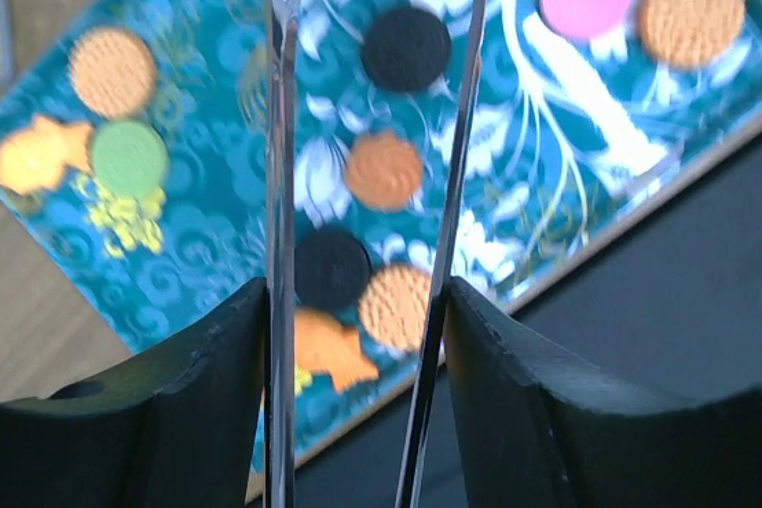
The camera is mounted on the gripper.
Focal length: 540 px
Query: I'm about to grab the black round cookie @ [407, 43]. How wide is it? Answer in cm.
Result: Approx. 4.4 centimeters
Query: What's the depth to the orange fish-shaped cookie @ [328, 346]? Answer in cm.
Result: Approx. 30.0 centimeters
Query: What's the range from the camera to the black round cookie @ [407, 43]? Answer in cm.
Result: Approx. 27.5 centimeters
